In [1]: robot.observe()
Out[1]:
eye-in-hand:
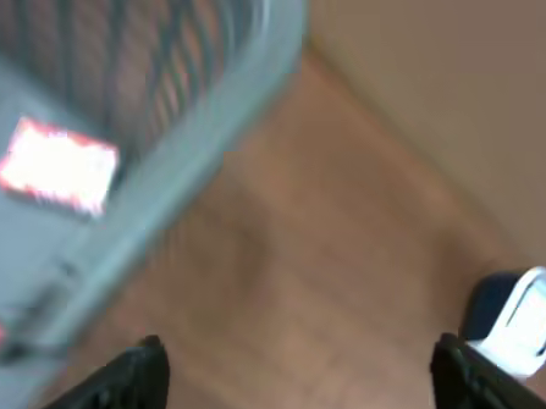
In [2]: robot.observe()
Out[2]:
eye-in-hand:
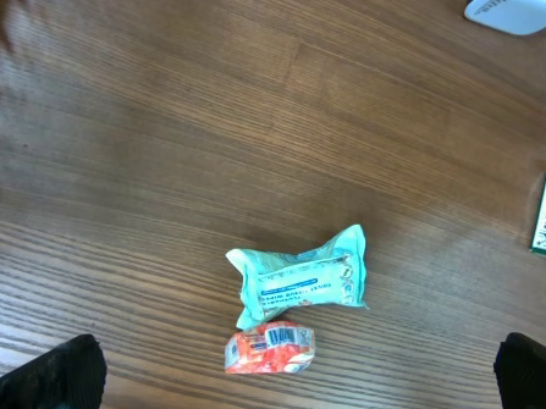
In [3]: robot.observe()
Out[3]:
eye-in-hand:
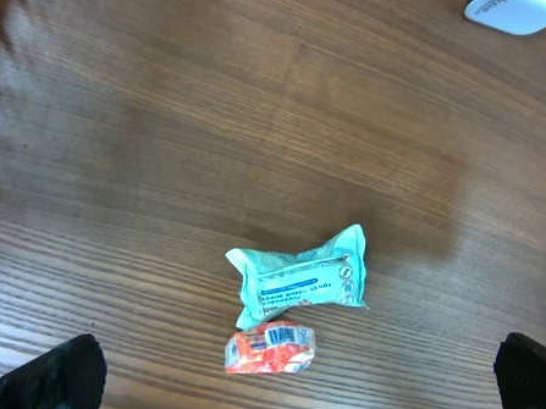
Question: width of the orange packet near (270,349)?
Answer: 4.1 cm.

